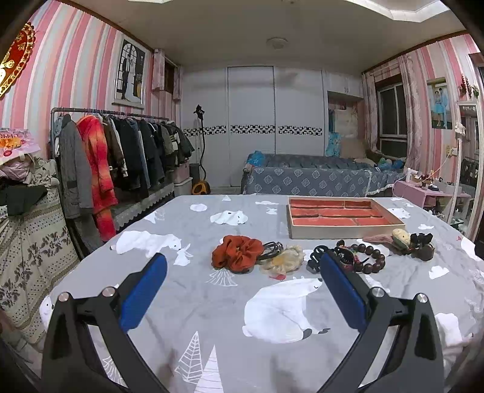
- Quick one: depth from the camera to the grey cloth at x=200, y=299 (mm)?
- 248 mm
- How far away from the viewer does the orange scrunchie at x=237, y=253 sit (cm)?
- 32.3 cm
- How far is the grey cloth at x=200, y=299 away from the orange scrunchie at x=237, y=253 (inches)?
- 4.3 in
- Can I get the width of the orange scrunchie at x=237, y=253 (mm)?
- 75 mm
